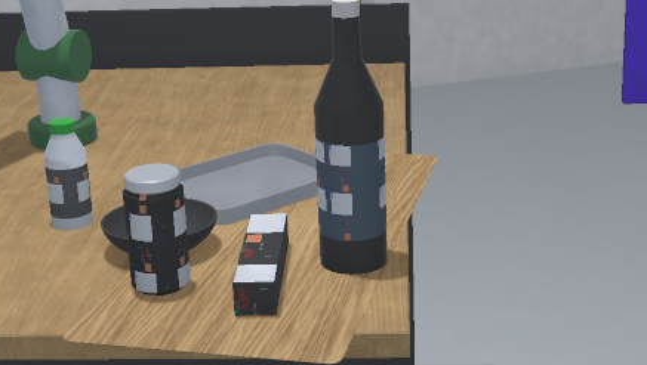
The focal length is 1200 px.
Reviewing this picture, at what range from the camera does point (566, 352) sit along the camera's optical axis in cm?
289.4

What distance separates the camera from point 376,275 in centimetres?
132.1

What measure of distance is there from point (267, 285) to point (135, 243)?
15.5cm

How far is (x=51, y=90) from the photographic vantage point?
176.9 cm

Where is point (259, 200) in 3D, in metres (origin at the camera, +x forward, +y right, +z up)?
(1.500, -0.080, -0.022)

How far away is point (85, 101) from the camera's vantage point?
203.1 cm

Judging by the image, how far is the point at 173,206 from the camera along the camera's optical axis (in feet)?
4.14

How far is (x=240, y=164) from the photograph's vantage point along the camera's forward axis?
5.511 feet

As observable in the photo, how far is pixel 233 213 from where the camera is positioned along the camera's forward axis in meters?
1.48

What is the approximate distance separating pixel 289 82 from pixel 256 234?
2.588 feet

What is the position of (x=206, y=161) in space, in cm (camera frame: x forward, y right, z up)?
(164.5, -16.1, 2.9)

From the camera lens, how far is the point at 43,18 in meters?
1.71

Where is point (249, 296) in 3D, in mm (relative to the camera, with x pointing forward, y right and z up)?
(1232, -76, -117)

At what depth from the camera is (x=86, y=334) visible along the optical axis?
47.79 inches
